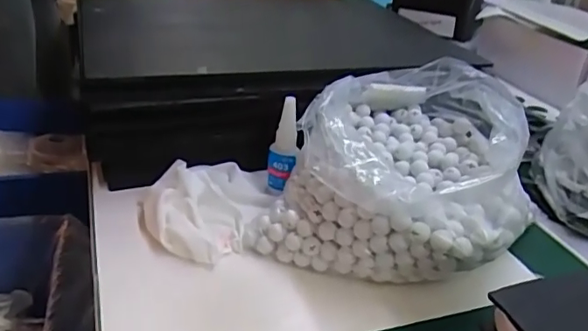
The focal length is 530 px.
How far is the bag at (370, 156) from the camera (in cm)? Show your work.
Endpoints: (250, 223), (531, 223)
Actual size ≈ 27.2 cm
Size in the image = 531 − 250 = 281 px
Distance = focal length × actual size ÷ size in the image = 530 × 27.2 ÷ 281 = 51.3 cm
